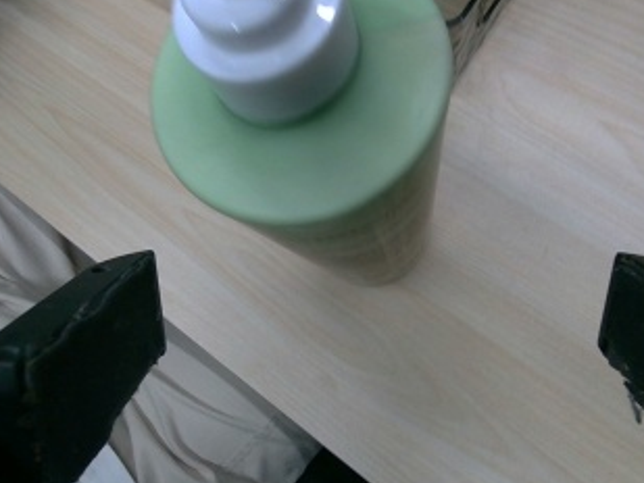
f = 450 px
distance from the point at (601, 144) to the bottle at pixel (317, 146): 9.4 inches
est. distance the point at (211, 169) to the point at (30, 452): 2.7 inches
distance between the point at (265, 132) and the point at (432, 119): 1.5 inches
